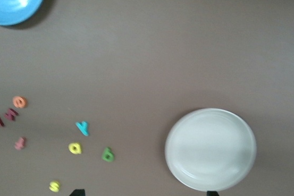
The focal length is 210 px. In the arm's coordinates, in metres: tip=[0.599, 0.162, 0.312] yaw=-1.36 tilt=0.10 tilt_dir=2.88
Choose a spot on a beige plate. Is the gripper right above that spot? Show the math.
Beige plate: at (210, 149)
Going straight down, the gripper lands at: (161, 117)
Error right in the image ≈ 0.115 m
Error up in the image ≈ -0.075 m
Image right, in the arm's axes = (cos(yaw), sin(yaw)) = (cos(-1.36), sin(-1.36)) = (0.209, -0.978)
Image up, in the arm's axes = (-sin(yaw), cos(yaw)) = (0.978, 0.209)
Move = error right · image right + error up · image up = 0.115 · (0.209, -0.978) + (-0.075) · (0.978, 0.209) = (-0.049, -0.128) m
Target = tip + move = (0.599, 0.162) + (-0.049, -0.128) = (0.550, 0.034) m
Length of the move = √((-0.049)² + (-0.128)²) = 0.137 m
Lined up (within 0.02 m)? 0.137 ≥ 0.02, so no
